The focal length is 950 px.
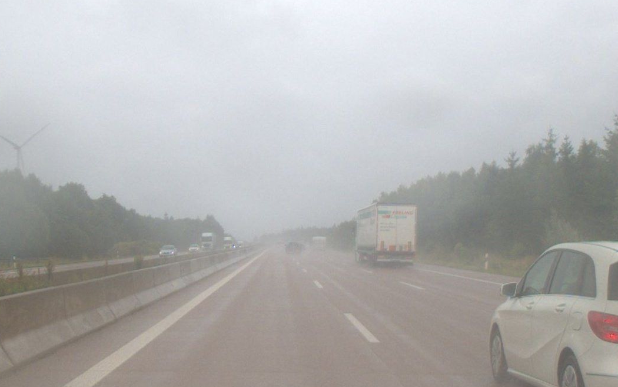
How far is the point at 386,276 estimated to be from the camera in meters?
60.1

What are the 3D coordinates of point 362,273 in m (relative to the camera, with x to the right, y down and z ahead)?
(3.40, 4.82, 59.76)

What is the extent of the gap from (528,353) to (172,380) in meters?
3.85

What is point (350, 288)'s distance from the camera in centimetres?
6025

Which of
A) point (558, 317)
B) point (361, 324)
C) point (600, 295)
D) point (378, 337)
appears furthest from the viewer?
point (361, 324)

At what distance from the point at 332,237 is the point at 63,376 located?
164 feet

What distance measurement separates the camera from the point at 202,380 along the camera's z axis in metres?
10.5

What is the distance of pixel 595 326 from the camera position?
24.8 ft

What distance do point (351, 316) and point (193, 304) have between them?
479cm

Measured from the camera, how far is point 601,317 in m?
7.40

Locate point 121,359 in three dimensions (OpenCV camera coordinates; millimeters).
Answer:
(-2423, 2046, 12180)

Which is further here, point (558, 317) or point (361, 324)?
point (361, 324)

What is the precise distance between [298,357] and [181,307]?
9061 mm

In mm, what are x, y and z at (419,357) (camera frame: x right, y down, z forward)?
(1463, 2084, 12580)

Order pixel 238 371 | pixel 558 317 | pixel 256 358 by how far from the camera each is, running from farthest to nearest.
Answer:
pixel 256 358 → pixel 238 371 → pixel 558 317

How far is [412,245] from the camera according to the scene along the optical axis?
59878 mm

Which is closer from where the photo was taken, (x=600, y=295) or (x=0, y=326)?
(x=600, y=295)

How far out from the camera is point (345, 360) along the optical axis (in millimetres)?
12270

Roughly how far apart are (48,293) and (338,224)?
46.8 m

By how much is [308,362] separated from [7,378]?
11.9 feet

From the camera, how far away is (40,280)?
46.6 feet

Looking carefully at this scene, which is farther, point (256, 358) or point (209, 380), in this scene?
point (256, 358)

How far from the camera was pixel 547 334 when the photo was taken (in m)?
8.86
